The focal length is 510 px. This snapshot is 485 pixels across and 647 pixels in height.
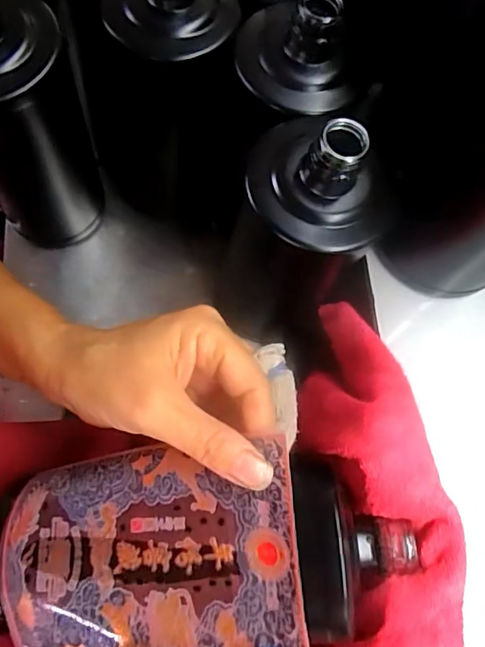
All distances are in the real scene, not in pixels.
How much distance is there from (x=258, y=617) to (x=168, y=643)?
40 millimetres

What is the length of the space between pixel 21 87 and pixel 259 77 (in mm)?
126

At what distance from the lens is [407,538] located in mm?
245

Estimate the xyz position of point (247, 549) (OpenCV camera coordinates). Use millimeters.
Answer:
(1, 95, 220)

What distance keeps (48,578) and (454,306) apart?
0.289m

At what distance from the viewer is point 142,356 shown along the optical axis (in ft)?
0.729

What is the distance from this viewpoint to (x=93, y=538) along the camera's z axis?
0.755ft

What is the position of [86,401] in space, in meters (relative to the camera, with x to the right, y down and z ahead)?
(-0.071, 0.034, 0.225)

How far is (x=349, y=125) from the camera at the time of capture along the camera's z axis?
0.232 m

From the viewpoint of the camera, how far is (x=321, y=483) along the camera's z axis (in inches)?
9.60

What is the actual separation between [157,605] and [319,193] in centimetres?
20.2

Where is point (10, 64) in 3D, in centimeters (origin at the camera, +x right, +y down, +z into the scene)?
(-12.0, -13.4, 25.1)

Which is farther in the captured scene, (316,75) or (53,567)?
(316,75)

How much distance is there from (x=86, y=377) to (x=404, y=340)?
0.771 feet

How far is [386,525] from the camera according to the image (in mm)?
248

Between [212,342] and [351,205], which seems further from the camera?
[351,205]

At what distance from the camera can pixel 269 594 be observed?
214 millimetres

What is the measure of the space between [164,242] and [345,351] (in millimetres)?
191

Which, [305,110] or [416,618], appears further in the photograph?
[305,110]

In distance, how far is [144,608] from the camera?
0.720 feet

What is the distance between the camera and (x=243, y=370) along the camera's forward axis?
229 mm
